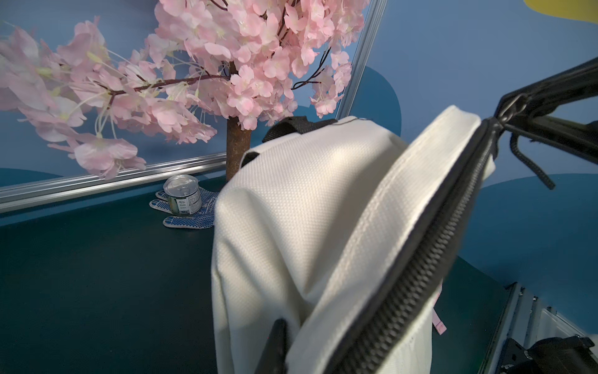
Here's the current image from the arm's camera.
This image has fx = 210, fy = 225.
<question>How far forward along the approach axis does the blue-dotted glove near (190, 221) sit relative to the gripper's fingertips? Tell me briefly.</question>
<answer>Roughly 33.0 centimetres.</answer>
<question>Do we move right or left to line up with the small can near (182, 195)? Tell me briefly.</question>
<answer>Going by the photo, left.</answer>
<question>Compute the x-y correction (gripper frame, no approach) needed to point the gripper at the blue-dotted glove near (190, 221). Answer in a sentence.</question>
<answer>Shift 23.4 centimetres left and 16.6 centimetres down.</answer>
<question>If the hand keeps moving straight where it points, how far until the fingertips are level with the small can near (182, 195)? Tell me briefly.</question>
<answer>34.2 centimetres or so.</answer>
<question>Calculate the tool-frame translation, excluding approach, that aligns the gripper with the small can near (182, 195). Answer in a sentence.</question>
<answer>Go 24.5 centimetres left and 11.2 centimetres down.</answer>
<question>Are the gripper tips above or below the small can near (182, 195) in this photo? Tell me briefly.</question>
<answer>The gripper tips appear below the small can near (182, 195) in the photo.</answer>
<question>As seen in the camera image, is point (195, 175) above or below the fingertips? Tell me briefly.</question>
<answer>In the camera image, point (195, 175) is above the fingertips.</answer>
